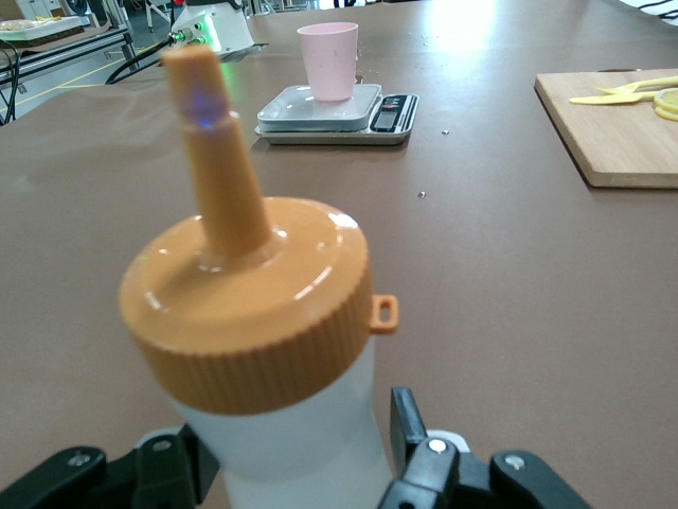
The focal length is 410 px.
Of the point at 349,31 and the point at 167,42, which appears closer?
the point at 349,31

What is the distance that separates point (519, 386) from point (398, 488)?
0.17 metres

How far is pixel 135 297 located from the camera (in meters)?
0.08

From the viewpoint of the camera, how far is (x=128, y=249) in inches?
14.90

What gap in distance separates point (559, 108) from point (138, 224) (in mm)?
513

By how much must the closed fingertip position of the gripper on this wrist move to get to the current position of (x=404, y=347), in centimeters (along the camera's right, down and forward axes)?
(5.0, -0.2, 9.6)

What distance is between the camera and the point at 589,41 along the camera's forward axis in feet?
2.66

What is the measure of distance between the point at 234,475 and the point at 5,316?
0.32 meters

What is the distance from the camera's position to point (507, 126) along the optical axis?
52.0cm

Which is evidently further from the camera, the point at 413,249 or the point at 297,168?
the point at 297,168

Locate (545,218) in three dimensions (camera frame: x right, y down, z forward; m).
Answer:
(0.177, -0.032, 0.356)

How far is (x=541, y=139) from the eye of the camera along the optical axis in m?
0.48

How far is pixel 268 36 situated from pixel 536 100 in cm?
85.7

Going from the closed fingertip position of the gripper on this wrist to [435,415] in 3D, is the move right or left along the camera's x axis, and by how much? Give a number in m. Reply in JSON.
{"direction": "right", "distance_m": 0.062}

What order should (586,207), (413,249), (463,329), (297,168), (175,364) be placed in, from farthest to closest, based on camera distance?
1. (297,168)
2. (586,207)
3. (413,249)
4. (463,329)
5. (175,364)

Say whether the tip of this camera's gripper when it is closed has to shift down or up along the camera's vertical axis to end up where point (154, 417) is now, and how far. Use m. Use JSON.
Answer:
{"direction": "down", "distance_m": 0.034}

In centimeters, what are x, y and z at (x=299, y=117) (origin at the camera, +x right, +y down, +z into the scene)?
(-5.4, -17.6, 51.8)

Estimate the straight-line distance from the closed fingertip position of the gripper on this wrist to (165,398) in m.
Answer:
0.13

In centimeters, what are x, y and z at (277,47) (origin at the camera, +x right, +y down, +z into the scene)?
(-16.4, -52.9, 103.3)

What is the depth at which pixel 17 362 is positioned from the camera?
28.1cm

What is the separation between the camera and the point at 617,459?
19.5 cm

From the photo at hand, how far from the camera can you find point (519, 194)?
0.39 m

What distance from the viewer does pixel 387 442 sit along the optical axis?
0.21 meters

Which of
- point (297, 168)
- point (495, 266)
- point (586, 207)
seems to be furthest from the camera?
point (297, 168)

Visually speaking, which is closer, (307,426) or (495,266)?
(307,426)

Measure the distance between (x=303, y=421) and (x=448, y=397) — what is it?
0.17 meters
